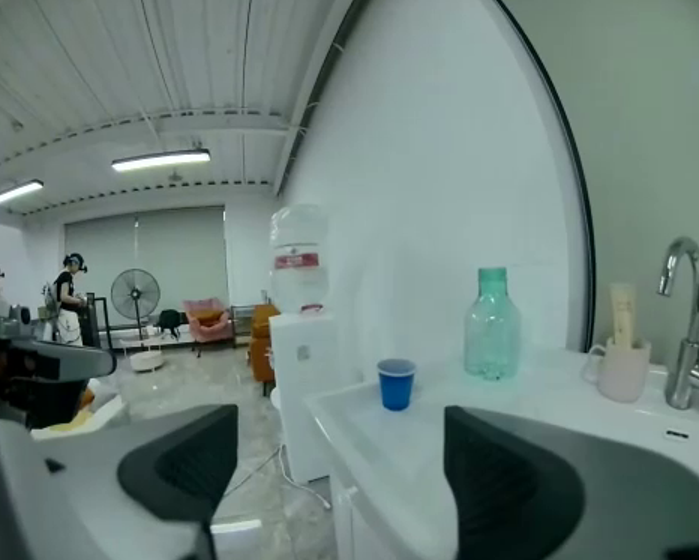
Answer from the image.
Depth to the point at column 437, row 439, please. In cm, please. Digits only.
26.7
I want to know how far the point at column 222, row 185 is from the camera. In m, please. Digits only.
3.712
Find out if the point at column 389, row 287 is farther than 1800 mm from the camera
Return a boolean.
False
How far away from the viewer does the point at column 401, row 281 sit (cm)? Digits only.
97.0
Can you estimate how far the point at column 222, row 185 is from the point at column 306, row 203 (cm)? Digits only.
248.6
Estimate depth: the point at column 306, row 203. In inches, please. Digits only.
94.0
